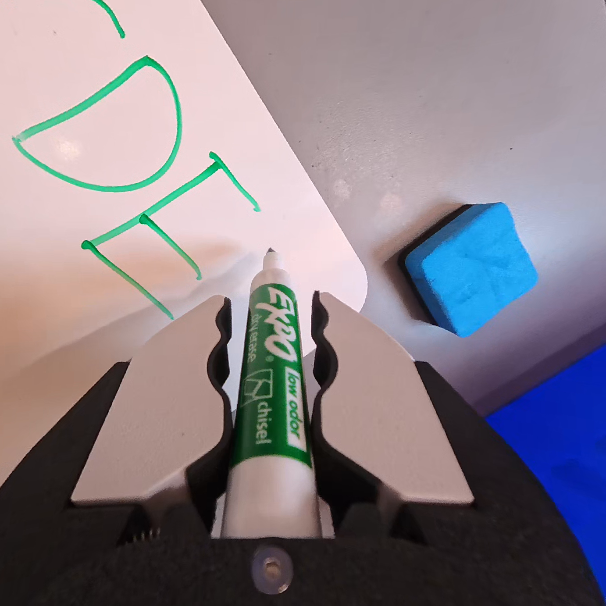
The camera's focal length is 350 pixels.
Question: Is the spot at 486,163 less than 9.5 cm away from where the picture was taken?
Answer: no

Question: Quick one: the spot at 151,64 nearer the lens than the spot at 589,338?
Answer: yes

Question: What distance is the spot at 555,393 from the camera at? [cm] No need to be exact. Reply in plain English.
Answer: It's roughly 22 cm from the lens.

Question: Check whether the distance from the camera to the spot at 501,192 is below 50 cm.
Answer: yes

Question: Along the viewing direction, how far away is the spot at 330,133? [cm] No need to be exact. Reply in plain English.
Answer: It's 17 cm away.

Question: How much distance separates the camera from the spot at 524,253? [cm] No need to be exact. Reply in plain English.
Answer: Around 18 cm.

